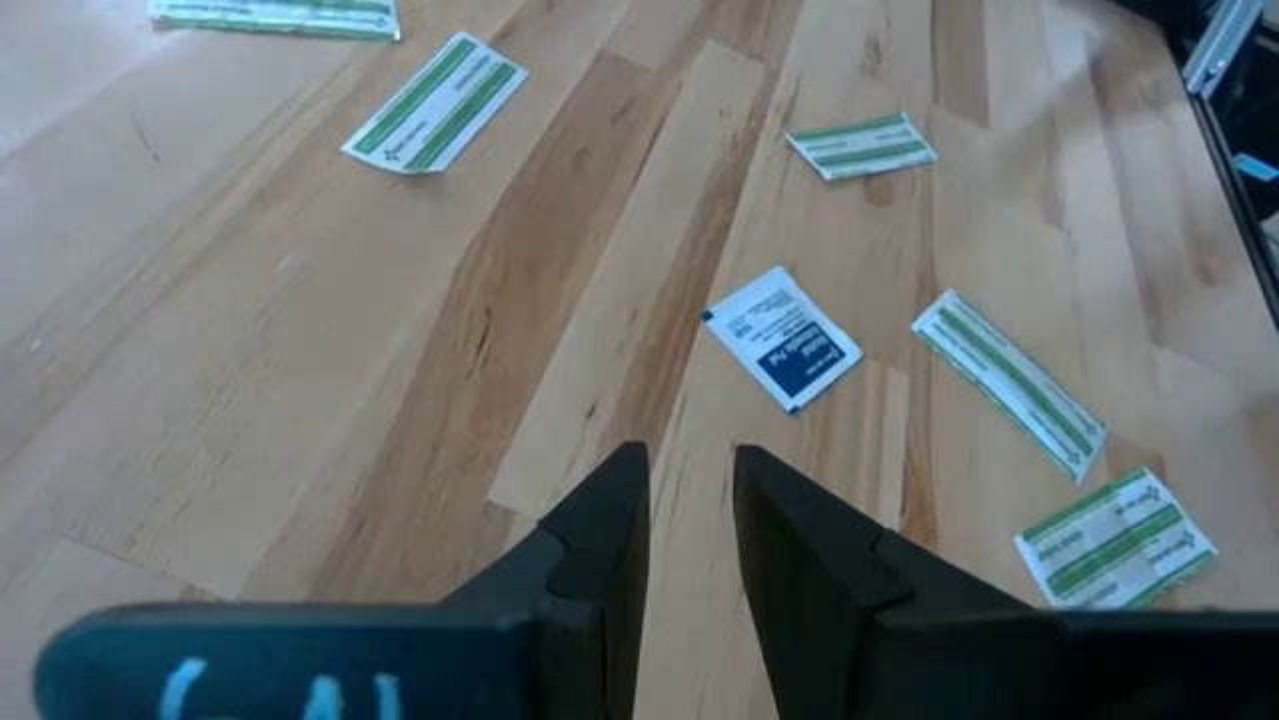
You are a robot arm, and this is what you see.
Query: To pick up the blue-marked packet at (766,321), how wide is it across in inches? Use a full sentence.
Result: For the blue-marked packet at (766,321), the width is 2.0 inches.
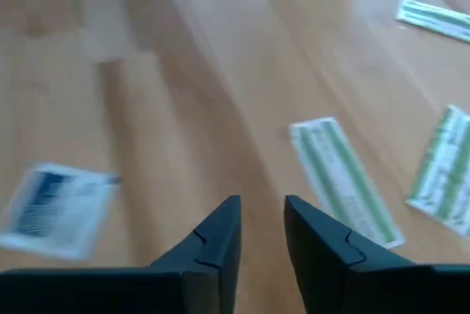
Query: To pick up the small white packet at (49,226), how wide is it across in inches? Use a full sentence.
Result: For the small white packet at (49,226), the width is 2.2 inches.
